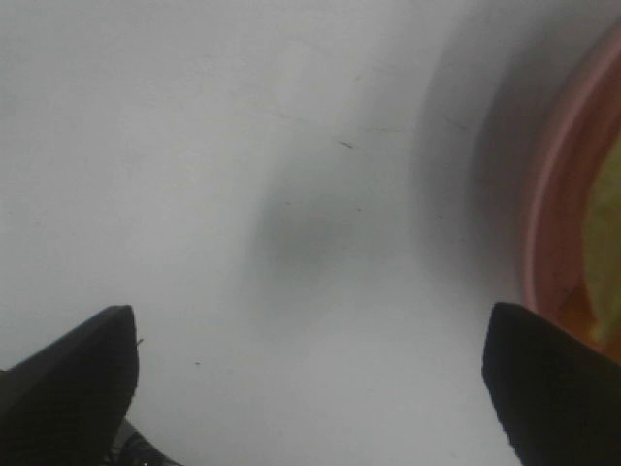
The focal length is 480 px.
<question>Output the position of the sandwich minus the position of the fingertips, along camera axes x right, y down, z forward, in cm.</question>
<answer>(10.5, -2.7, 5.6)</answer>
